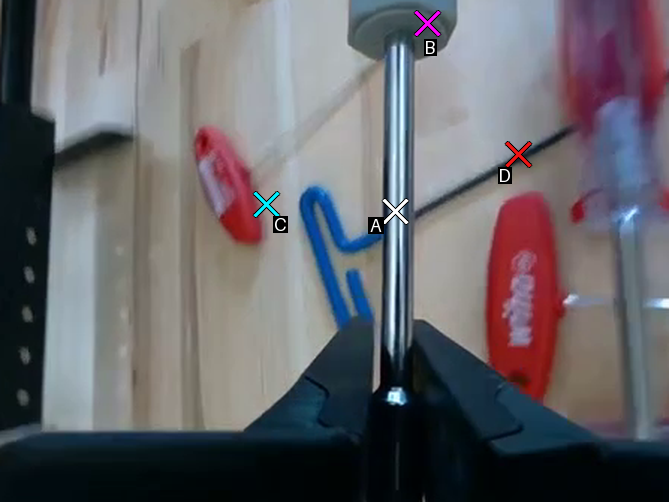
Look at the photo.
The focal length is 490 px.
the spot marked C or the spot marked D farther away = spot marked C
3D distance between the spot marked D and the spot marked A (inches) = 4.5
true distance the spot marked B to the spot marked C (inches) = 6.4
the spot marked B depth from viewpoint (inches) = 4.1
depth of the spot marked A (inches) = 3.8
